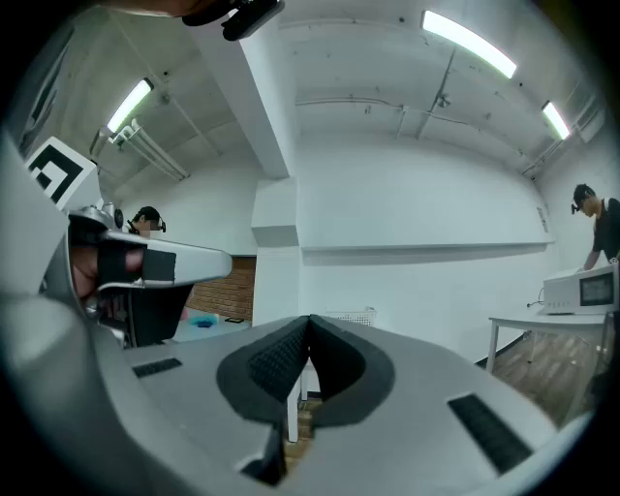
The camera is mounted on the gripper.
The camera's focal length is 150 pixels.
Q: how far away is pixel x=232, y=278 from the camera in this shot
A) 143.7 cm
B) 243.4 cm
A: A
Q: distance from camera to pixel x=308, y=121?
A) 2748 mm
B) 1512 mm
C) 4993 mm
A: B
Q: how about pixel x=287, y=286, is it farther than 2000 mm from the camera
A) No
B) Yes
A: A
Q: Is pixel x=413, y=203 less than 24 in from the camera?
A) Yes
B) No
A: B
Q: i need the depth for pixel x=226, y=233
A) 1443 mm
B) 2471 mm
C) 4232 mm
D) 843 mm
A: A
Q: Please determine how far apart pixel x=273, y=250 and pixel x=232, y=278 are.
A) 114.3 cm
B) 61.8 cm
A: B
